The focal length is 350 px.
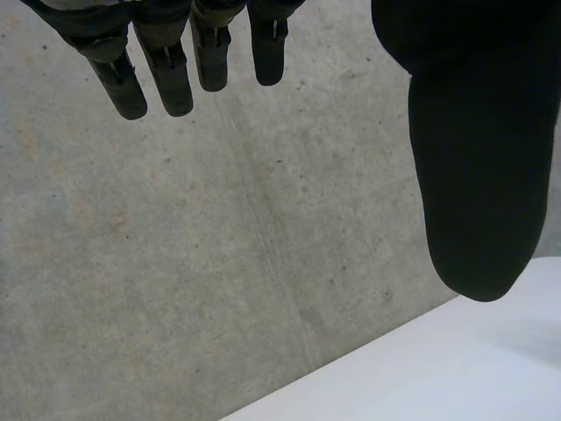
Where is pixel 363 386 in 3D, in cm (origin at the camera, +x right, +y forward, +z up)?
(14.2, 59.4, -30.0)

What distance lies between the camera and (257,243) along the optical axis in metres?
0.691

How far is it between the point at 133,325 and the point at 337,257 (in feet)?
1.376

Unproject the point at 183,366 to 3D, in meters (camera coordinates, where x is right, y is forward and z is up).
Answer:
(-0.181, 0.633, -0.283)

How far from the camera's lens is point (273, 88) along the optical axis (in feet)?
2.397

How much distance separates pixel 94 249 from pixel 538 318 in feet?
2.686

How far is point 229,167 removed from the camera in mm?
689

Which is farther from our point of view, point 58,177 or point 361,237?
point 361,237

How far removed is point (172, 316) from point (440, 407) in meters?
0.464

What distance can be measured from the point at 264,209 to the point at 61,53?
0.469 metres

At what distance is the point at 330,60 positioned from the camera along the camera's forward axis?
0.776 meters

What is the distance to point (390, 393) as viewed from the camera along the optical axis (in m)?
0.551

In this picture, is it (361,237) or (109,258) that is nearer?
(109,258)

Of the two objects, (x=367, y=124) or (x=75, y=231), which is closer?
(x=75, y=231)

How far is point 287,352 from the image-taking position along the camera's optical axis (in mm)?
689

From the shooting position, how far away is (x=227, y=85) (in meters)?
0.703

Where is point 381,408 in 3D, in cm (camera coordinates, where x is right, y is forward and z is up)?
(15.4, 52.5, -30.0)

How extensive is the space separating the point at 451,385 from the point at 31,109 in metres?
0.833

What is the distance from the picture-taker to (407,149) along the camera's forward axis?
32.02 inches

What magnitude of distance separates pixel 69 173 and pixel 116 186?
0.262 feet

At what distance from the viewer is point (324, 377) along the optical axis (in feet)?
2.170
